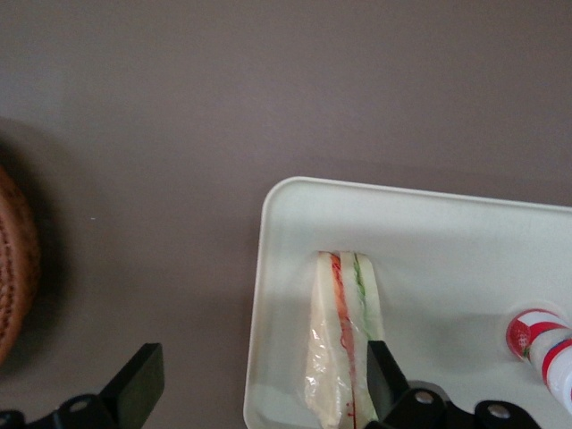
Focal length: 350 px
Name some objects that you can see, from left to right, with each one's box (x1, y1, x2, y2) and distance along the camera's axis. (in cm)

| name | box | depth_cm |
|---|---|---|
| brown woven basket | [0, 167, 39, 364] | 29.3 |
| white plastic tray | [244, 178, 572, 429] | 30.8 |
| wrapped sandwich | [305, 252, 383, 429] | 28.2 |
| red and white bottle | [506, 309, 572, 414] | 27.0 |

